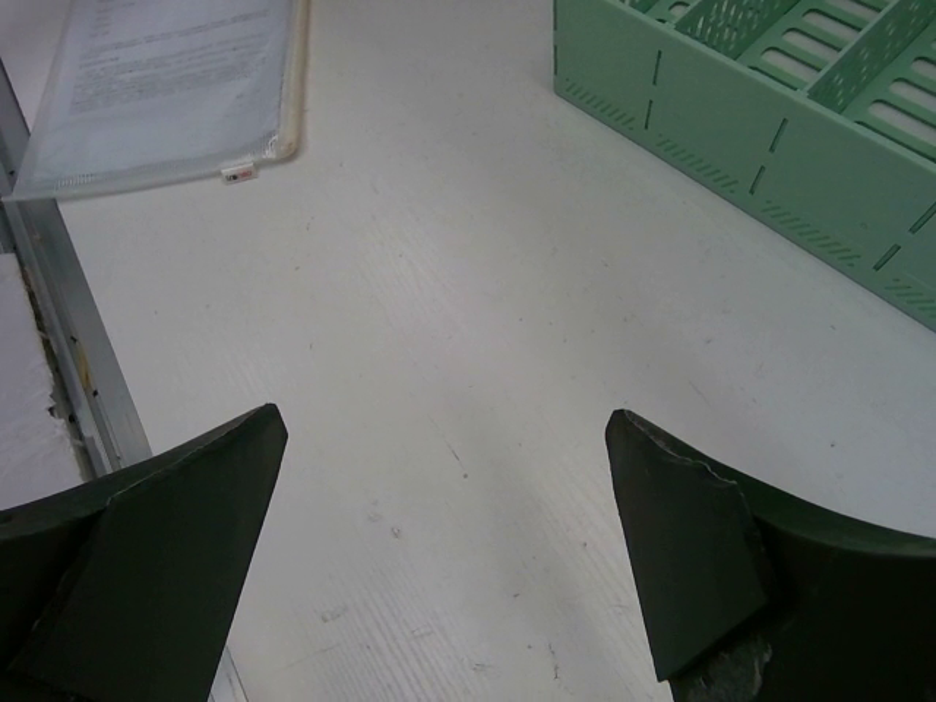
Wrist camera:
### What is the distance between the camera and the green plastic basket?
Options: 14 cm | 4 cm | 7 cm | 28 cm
28 cm

